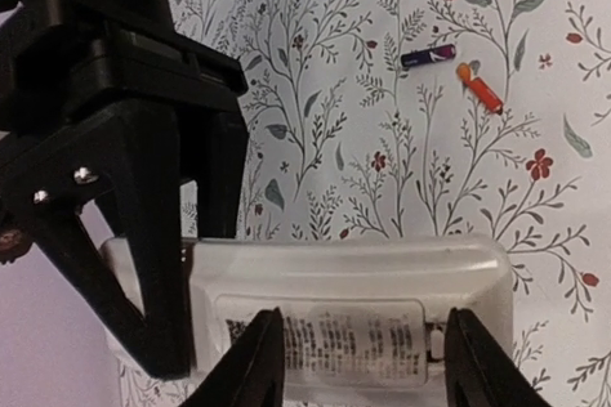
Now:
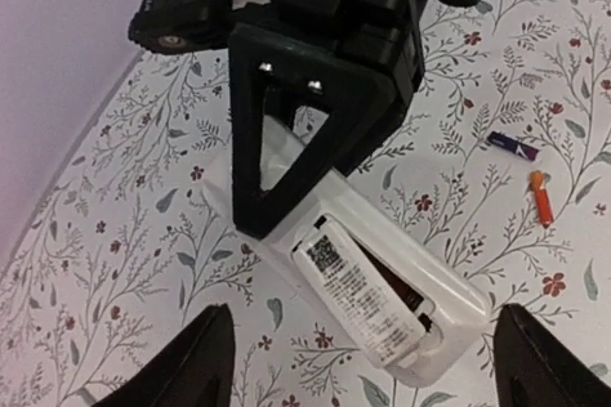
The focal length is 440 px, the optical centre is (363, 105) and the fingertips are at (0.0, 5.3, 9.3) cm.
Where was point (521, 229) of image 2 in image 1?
[478, 130]
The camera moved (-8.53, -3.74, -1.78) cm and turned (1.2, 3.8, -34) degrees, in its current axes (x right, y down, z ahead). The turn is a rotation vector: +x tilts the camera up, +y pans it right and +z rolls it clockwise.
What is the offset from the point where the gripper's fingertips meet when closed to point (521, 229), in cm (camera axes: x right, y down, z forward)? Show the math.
Same point in image 1: (478, 130)
Lens distortion: too large to triangulate
Estimated depth ~ 31.2 cm
Right of the camera ~ 12.0 cm
Down from the camera ~ 9.5 cm
From the fingertips = (right, down, depth) - fingertips = (12.0, 9.5, 31.2) - (0.0, 5.3, 9.3) = (12.0, 4.2, 21.9) cm
Between the fingers? no
